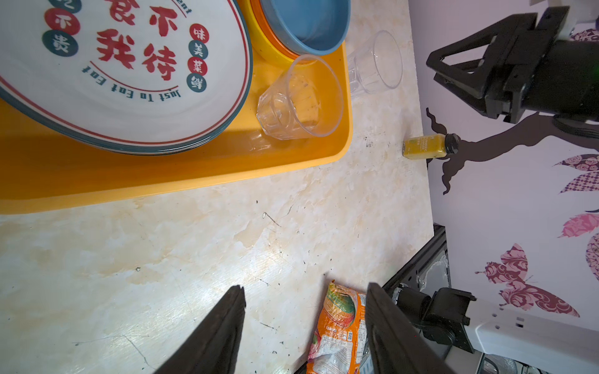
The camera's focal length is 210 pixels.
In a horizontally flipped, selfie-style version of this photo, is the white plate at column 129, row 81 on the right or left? right
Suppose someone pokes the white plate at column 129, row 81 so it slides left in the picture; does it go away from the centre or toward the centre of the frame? away from the centre
